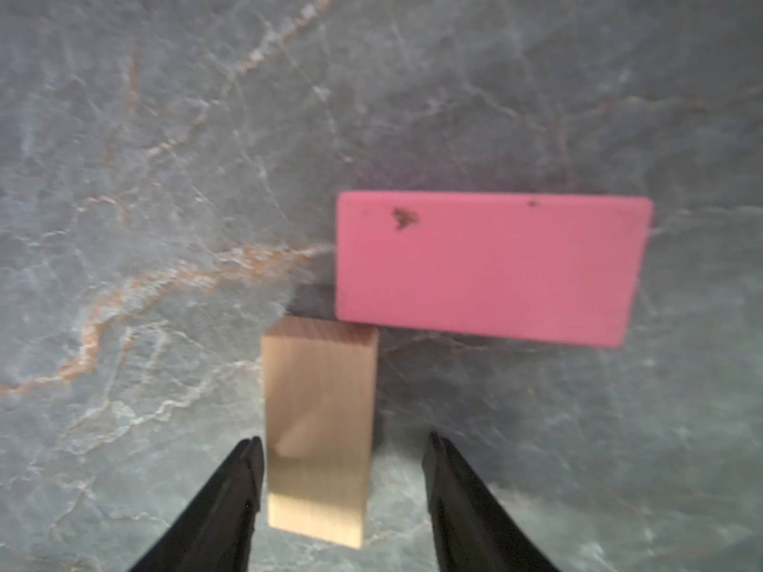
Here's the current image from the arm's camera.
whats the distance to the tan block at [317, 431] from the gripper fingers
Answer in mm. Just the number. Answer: 19
